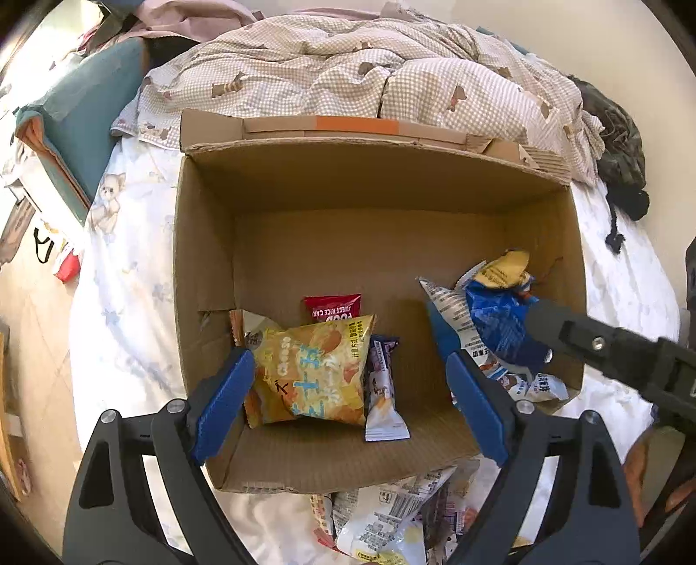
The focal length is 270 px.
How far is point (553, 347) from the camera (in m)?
0.092
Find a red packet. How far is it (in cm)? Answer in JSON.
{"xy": [333, 307], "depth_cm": 20.4}
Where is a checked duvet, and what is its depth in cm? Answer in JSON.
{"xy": [370, 74], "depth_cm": 34.1}
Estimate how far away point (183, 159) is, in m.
0.108
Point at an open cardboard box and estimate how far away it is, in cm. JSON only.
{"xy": [205, 244], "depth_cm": 13.8}
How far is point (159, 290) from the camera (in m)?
0.229
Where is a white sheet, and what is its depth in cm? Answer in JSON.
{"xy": [126, 278], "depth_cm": 22.5}
